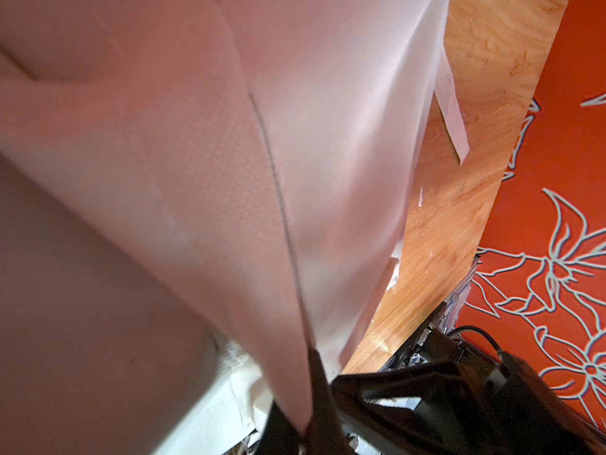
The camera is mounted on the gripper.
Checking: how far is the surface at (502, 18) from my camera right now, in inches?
About 10.8 inches

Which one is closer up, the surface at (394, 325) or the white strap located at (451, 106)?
The white strap located at (451, 106)

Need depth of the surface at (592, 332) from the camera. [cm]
About 58.3 centimeters

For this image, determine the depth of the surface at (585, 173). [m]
About 0.514 meters

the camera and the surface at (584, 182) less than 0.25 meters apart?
No

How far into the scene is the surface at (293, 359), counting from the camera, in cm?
About 8.5 centimeters

